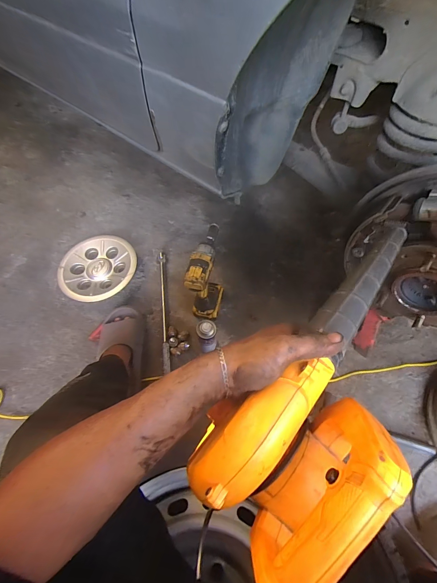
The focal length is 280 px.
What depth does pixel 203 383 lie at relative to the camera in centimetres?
25.9

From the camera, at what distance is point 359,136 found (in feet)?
4.207

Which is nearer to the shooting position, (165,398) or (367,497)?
(367,497)

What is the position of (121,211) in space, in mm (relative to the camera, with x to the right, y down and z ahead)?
(-399, -328, 1166)

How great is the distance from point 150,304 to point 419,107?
806mm

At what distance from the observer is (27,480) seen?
220 millimetres

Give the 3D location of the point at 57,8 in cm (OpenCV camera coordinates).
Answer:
(-29.9, -52.4, 52.7)

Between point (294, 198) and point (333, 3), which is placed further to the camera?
point (294, 198)

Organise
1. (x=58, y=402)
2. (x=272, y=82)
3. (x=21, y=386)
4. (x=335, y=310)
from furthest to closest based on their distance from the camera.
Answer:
(x=21, y=386) → (x=272, y=82) → (x=58, y=402) → (x=335, y=310)

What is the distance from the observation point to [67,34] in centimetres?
55.2

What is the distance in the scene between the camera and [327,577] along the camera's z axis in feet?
0.625

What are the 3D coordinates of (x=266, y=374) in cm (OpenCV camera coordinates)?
(4.2, 7.2, 24.8)

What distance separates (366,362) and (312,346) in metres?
0.686

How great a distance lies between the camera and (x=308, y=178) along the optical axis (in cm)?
80.9

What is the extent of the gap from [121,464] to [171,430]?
0.048 metres

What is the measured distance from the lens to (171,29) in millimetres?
382

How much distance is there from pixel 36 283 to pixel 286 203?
983 millimetres

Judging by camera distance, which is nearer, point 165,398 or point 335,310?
point 165,398

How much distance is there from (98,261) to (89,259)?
46mm

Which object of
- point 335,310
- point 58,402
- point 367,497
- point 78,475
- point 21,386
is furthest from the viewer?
point 21,386

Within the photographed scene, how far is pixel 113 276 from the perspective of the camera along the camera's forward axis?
0.968m

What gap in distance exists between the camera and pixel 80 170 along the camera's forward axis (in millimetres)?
1322

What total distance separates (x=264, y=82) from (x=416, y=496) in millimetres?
955
